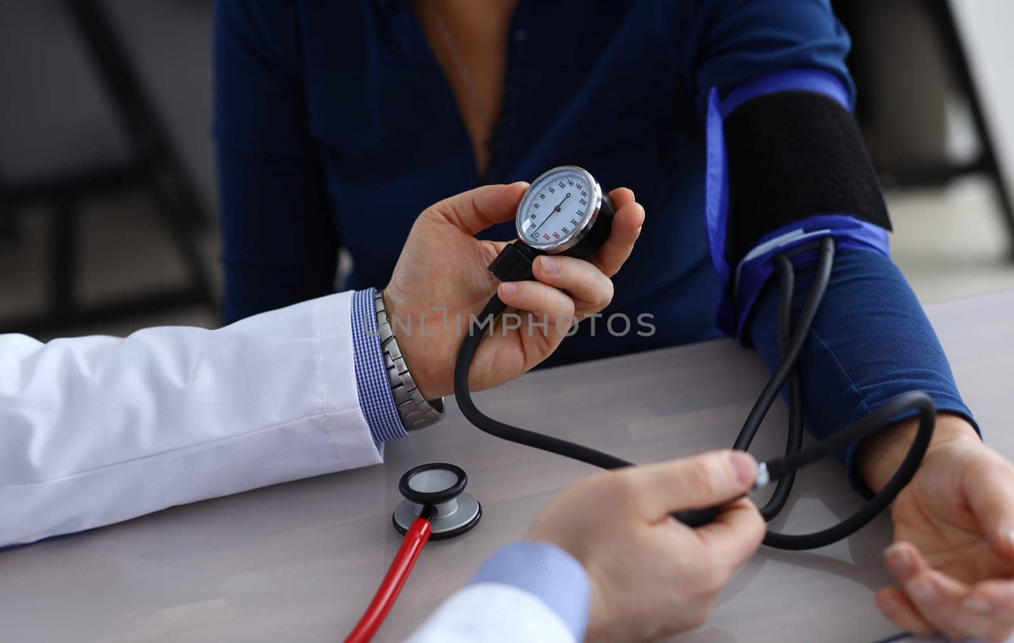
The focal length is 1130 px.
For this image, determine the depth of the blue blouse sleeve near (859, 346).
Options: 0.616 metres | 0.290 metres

0.616 metres

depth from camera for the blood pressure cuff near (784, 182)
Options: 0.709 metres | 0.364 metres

0.709 metres

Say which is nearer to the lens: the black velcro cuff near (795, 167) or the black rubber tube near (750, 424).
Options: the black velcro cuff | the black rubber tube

the black rubber tube

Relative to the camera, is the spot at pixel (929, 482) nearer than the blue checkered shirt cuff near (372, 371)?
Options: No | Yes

Yes

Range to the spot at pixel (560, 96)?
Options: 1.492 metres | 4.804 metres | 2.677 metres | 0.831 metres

0.831 metres

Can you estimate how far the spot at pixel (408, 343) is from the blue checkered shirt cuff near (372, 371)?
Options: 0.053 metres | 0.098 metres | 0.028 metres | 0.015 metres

0.028 metres

